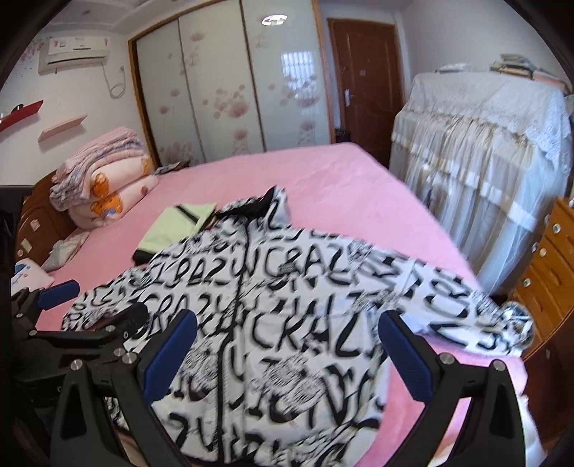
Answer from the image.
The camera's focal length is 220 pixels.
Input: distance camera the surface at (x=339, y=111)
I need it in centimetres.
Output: 231.3 cm
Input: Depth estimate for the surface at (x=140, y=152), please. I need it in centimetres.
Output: 120.8 cm
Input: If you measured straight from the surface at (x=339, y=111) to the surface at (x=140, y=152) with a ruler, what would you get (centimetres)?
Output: 228.0 cm
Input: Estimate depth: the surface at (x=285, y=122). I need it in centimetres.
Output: 193.4 cm
